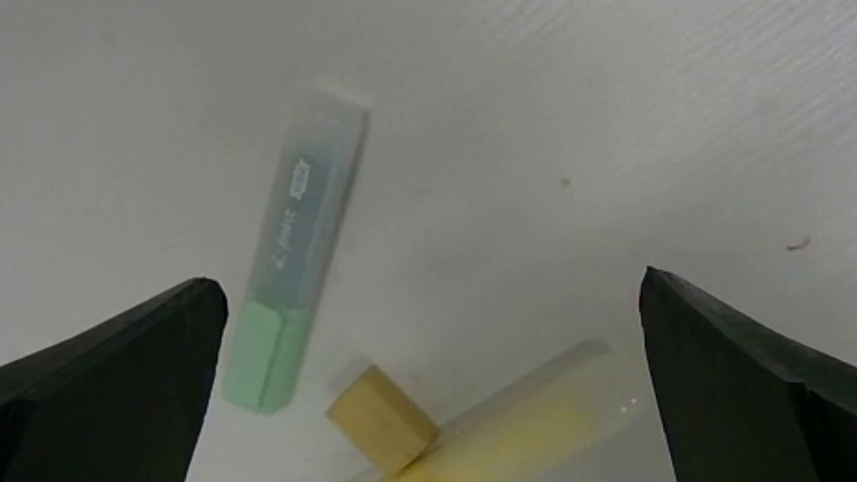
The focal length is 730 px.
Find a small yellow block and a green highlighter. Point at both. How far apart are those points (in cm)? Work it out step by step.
Small yellow block: pixel (385, 423), depth: about 24.7 cm
Green highlighter: pixel (324, 144), depth: about 23.6 cm
Difference in the image plane: about 9.5 cm
Depth difference = 24.7 - 23.6 = 1.1 cm
Total distance = sqrt(difference in the image plane^2 + depth difference^2) = sqrt(9.5^2 + 1.1^2) = 9.6 cm
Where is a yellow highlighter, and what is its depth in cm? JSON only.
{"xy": [577, 399], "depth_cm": 23.1}
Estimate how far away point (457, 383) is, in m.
0.250
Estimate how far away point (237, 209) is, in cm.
25.9
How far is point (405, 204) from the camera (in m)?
0.242
